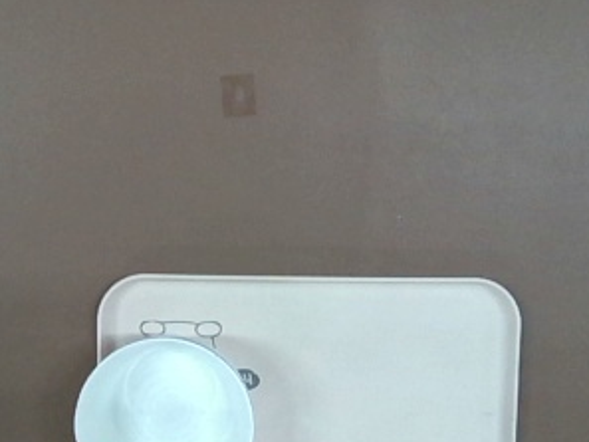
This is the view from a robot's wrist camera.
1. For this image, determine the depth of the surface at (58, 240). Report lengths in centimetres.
Roughly 54.7 centimetres from the viewpoint.
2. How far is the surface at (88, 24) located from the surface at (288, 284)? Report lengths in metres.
About 0.234 metres.
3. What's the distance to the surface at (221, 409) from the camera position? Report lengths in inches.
The camera is 21.0 inches from the surface at (221, 409).
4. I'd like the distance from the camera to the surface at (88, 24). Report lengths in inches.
The surface at (88, 24) sits about 21.4 inches away.
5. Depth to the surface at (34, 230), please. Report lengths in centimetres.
About 54.5 centimetres.
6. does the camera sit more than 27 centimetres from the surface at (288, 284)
yes
